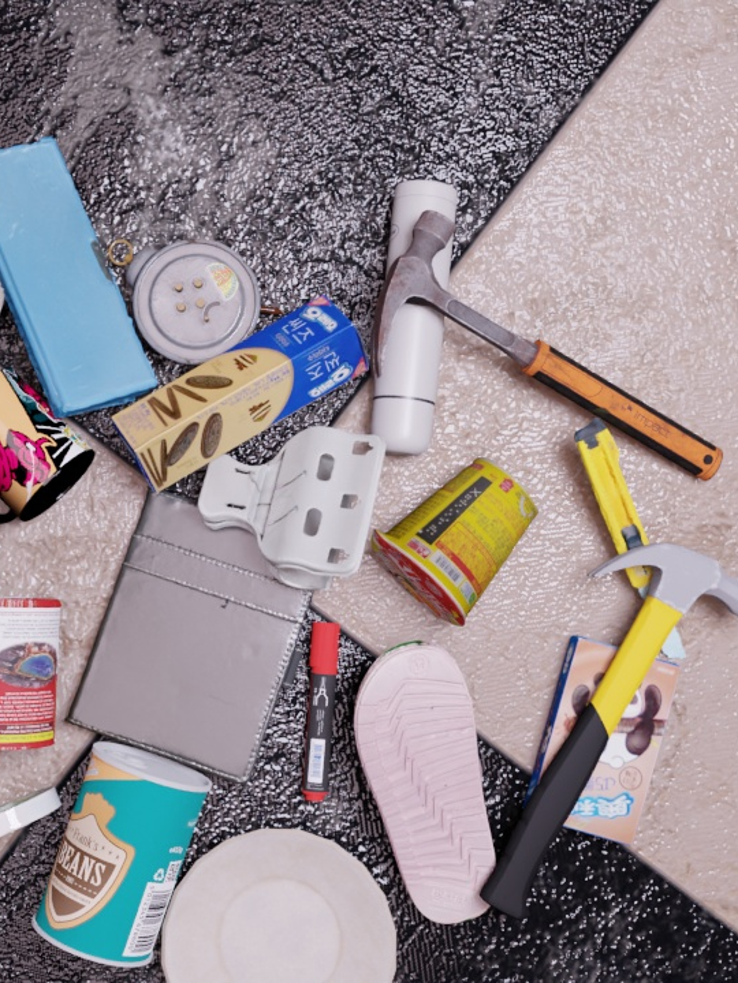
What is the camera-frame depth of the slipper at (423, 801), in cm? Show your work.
Opposite edges: (404, 643), (445, 924)
Physical size across the line of sight ≈ 22.9 cm
Size in pixels = √((445 - 404)² + (924 - 643)²) = 284 px
Focal length ≈ 1250 px
Depth = focal length × physical size / size in pixels = 1250 × 22.9 / 284 = 100.8 cm
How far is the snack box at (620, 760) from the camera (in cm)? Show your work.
Opposite edges: (615, 649), (567, 827)
Physical size across the line of sight ≈ 15.0 cm
Size in pixels = √((615 - 567)² + (827 - 649)²) = 184 px
Depth = focal length × physical size / size in pixels = 1250 × 15.0 / 184 = 101.9 cm
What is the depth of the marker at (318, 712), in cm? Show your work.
Opposite edges: (325, 622), (315, 803)
Physical size across the line of sight ≈ 15.0 cm
Size in pixels = √((325 - 315)² + (803 - 622)²) = 181 px
Depth = focal length × physical size / size in pixels = 1250 × 15.0 / 181 = 103.6 cm
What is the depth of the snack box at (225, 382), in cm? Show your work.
Opposite edges: (134, 456), (356, 327)
Physical size across the line of sight ≈ 20.8 cm
Size in pixels = √((356 - 134)² + (456 - 327)²) = 257 px
Depth = focal length × physical size / size in pixels = 1250 × 20.8 / 257 = 101.2 cm
